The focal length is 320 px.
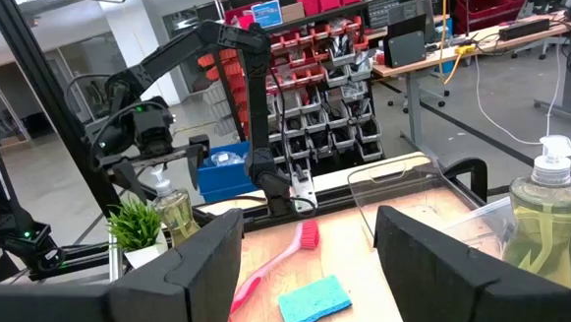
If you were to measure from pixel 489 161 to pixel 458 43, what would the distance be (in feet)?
2.843

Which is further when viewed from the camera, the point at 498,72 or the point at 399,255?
the point at 498,72

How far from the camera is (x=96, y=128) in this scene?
57.1 cm

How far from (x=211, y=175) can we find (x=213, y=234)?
2.404 meters

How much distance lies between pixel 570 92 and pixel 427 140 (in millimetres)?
1097

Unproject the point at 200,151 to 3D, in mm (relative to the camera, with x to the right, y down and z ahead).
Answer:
(-151, -17, 560)

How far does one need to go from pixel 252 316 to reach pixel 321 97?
2000 millimetres

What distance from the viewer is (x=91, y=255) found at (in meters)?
0.772

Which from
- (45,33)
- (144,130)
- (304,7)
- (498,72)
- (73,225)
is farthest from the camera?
(45,33)

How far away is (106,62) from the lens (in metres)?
5.188

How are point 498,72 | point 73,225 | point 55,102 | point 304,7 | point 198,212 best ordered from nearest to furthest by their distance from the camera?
point 55,102 → point 198,212 → point 304,7 → point 73,225 → point 498,72

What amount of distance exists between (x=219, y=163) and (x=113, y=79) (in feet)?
6.767

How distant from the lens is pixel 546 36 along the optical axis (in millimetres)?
2111

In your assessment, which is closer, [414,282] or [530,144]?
[414,282]

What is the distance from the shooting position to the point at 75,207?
3.131m

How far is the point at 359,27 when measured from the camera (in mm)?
2156

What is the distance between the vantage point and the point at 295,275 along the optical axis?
0.569m

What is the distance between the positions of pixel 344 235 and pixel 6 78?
628.3cm

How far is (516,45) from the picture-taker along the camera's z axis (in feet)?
6.936

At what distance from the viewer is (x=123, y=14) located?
16.335 feet

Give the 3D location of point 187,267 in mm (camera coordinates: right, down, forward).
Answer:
(-20, 22, 63)

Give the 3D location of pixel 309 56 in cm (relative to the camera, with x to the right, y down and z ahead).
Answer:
(16.4, -73.7, 225.5)

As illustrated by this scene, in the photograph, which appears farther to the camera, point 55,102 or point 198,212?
point 198,212
